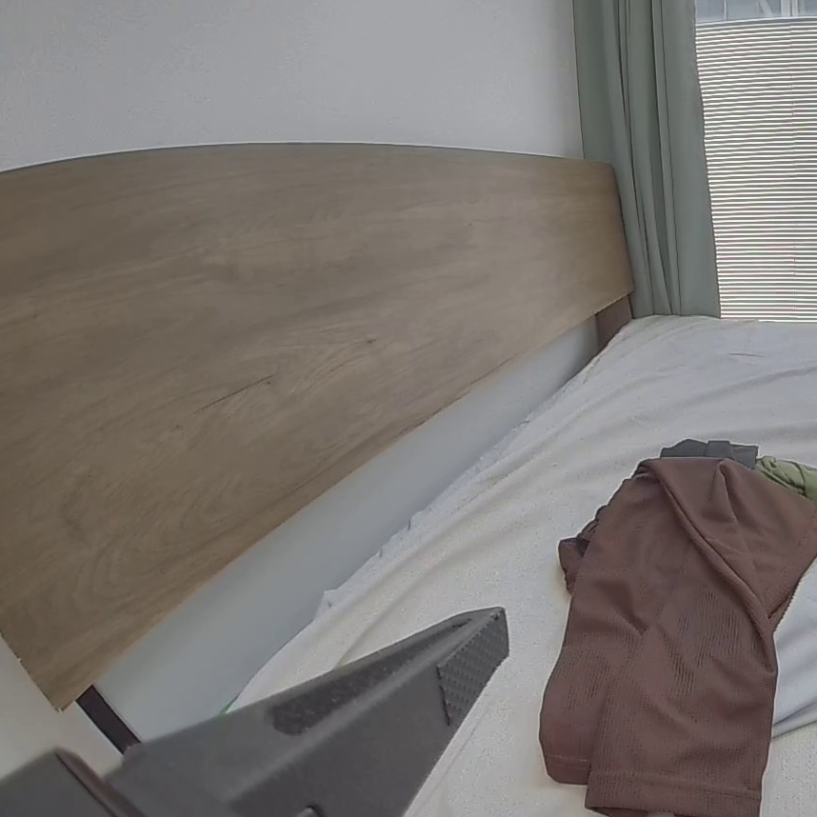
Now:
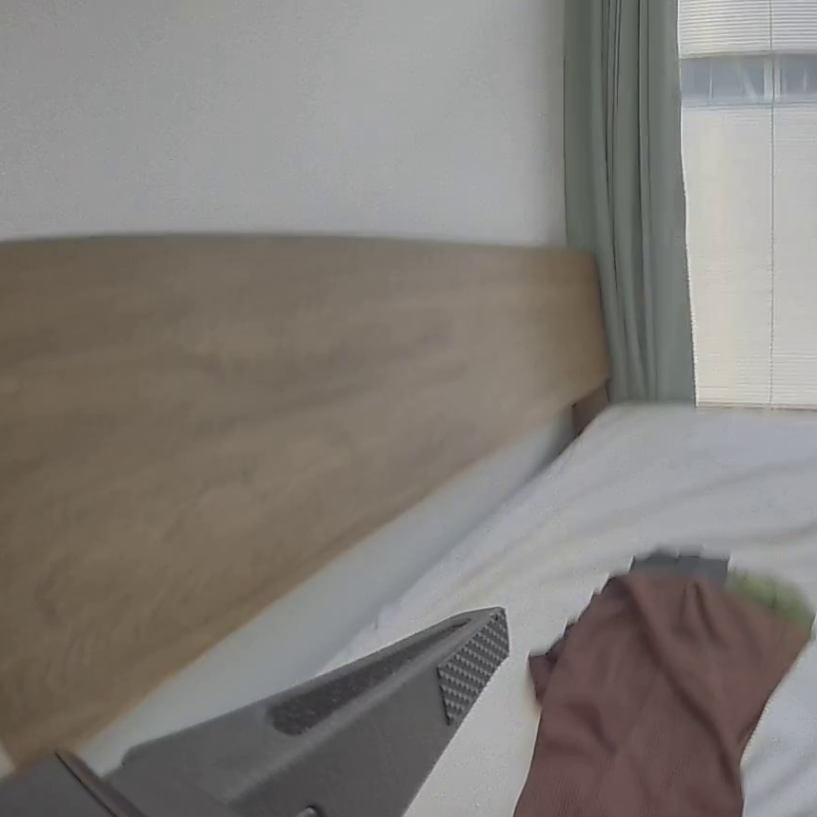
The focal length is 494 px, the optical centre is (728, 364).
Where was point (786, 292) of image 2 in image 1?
[809, 202]
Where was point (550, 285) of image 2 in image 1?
[569, 196]
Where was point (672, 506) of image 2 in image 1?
[699, 407]
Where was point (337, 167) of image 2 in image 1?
[350, 79]
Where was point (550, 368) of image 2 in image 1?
[573, 279]
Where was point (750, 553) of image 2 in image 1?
[779, 446]
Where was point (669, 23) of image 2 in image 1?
out of view
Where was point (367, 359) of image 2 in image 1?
[389, 265]
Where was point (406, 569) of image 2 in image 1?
[436, 477]
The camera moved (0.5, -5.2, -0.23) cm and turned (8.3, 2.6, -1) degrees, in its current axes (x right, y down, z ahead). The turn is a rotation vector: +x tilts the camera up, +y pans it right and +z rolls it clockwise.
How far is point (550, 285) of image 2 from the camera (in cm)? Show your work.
In image 1: (569, 196)
Lens distortion: too large to triangulate
Depth by eye ≈ 115.1 cm
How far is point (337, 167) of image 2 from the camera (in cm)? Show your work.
In image 1: (350, 79)
Lens distortion: too large to triangulate
Depth by eye ≈ 56.3 cm
